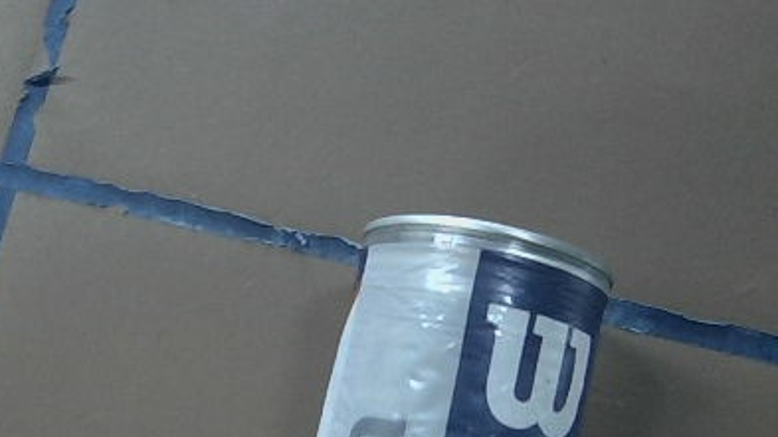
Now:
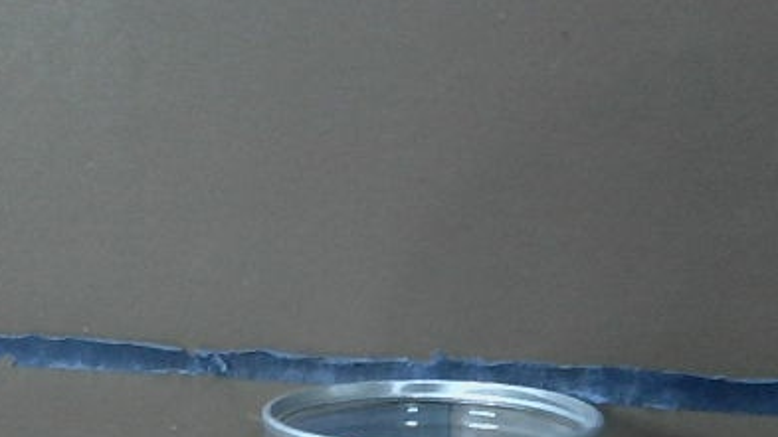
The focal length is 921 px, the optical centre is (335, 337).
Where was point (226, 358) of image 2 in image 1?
[306, 237]
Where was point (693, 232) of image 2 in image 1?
[676, 208]
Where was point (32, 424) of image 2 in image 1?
[127, 262]
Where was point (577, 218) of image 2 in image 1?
[595, 184]
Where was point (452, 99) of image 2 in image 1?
[520, 86]
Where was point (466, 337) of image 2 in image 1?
hidden
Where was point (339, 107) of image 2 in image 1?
[436, 75]
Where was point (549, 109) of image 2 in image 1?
[587, 107]
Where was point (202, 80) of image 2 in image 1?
[338, 36]
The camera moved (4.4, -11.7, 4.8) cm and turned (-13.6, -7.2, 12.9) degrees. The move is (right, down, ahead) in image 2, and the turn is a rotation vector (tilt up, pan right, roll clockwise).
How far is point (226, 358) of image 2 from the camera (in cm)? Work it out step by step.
Same point in image 1: (306, 237)
Lens distortion: small
Without the rotation = (306, 237) rotated by (13.6, 7.2, -12.9) degrees = (375, 3)
Parallax in y = 3 − 358 = -355 px
Pixels from centre = 3 − 337 = -334 px
Depth = (focal length × move down − pixels from centre × move ahead) / parallax = (921 × (-11.7) − (-334) × 4.8) / (-355) = (-10775.7 − (-1603.2)) / (-355) = -9172.5 / (-355) = 25.8 cm
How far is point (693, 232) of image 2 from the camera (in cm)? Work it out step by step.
Same point in image 1: (676, 208)
Lens distortion: small
Without the rotation = (676, 208) rotated by (13.6, 7.2, -12.9) degrees = (777, -141)
Parallax in y = -141 − 232 = -373 px
Pixels from centre = -141 − 337 = -478 px
Depth = (focal length × move down − pixels from centre × move ahead) / parallax = (921 × (-11.7) − (-478) × 4.8) / (-373) = (-10775.7 − (-2294.4)) / (-373) = -8481.3 / (-373) = 22.7 cm
